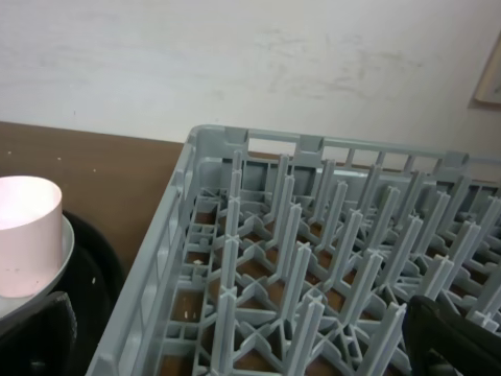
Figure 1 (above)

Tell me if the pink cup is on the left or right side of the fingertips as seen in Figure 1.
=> left
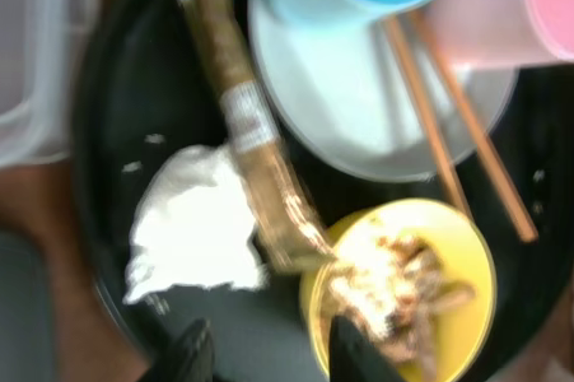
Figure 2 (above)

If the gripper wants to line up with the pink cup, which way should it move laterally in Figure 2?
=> right
